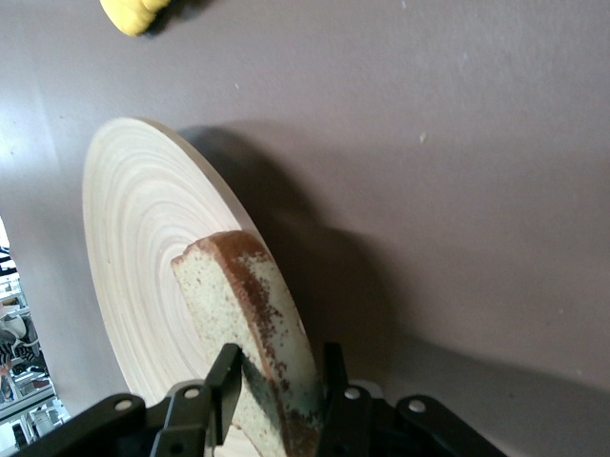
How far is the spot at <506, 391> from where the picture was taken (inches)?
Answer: 5.5 inches
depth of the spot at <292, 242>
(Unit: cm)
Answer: 20.4 centimetres
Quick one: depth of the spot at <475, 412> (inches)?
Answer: 6.0 inches
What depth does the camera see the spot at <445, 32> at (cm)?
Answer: 12.4 centimetres
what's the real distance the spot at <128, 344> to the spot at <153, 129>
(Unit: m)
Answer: 0.224 metres
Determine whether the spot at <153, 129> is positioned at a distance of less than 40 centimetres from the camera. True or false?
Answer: true
